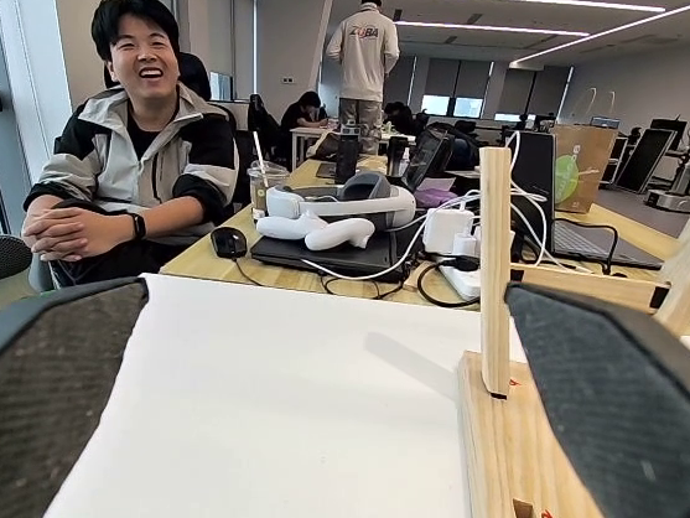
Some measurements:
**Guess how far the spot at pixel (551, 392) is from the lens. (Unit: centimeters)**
7.3 cm

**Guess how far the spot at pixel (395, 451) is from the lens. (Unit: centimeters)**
29.2 cm

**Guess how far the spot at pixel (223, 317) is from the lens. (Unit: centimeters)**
45.3 cm

